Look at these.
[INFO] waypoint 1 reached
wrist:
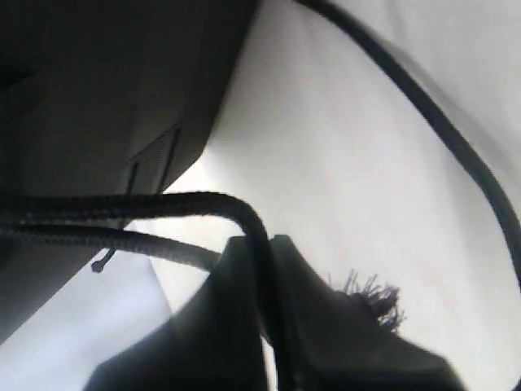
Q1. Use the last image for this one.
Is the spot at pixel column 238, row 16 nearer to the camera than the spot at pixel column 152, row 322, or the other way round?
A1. the spot at pixel column 238, row 16

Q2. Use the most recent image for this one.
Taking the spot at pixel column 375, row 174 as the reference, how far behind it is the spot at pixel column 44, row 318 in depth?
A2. 217 mm

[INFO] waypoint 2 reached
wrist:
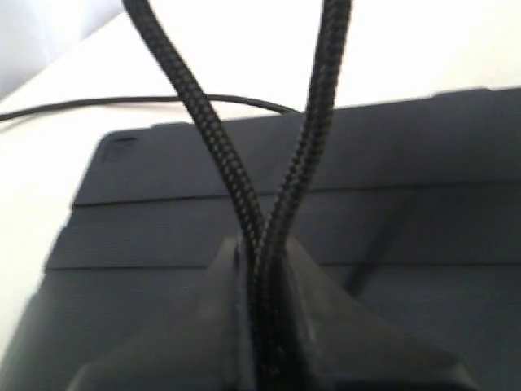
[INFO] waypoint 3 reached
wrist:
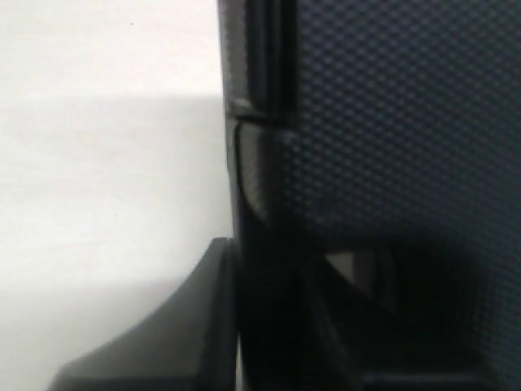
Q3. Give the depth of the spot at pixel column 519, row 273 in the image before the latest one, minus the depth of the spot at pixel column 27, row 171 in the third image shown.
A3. -55 mm

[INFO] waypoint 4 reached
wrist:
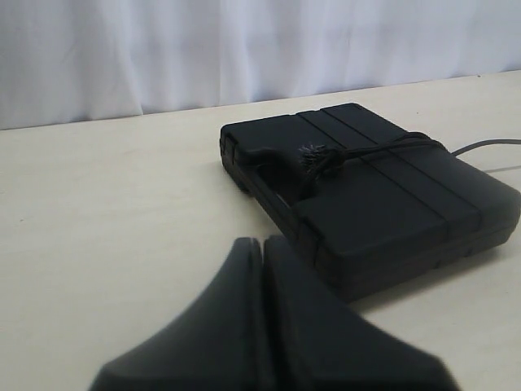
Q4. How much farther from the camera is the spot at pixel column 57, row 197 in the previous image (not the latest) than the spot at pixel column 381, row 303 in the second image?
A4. 49 mm

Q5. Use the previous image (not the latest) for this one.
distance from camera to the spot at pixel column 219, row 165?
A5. 220 mm

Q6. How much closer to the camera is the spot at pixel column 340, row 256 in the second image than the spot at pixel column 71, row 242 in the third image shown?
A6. 29 mm

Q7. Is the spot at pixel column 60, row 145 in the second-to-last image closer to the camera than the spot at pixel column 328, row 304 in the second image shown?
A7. no

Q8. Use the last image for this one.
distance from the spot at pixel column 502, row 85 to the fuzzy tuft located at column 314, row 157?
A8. 599 mm

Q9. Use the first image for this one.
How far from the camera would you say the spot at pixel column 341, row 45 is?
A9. 203 mm

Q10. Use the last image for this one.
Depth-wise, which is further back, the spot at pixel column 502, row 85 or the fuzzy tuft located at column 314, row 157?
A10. the spot at pixel column 502, row 85

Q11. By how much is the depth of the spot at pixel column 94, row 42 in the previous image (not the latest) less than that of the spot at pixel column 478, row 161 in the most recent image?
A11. 320 mm

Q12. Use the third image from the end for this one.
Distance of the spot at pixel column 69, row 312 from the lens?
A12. 180 mm

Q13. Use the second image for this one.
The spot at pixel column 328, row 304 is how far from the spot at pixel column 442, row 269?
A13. 98 mm

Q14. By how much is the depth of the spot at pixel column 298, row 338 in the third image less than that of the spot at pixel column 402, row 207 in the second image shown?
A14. 82 mm

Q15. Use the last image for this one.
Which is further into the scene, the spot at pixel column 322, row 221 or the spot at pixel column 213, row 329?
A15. the spot at pixel column 322, row 221

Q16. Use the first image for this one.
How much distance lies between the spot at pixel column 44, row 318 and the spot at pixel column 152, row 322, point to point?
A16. 127 mm

